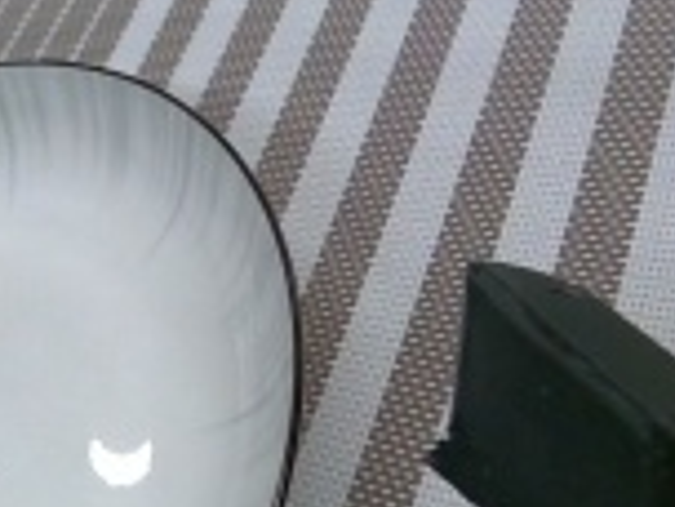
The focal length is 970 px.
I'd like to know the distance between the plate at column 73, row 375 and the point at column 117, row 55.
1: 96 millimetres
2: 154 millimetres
1

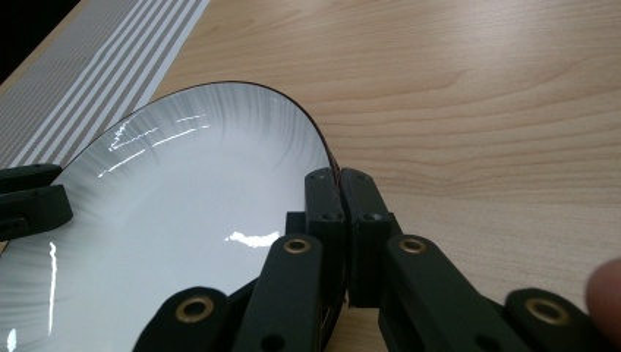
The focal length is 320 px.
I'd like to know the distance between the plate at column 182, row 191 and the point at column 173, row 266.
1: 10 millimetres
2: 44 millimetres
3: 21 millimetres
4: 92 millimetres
2

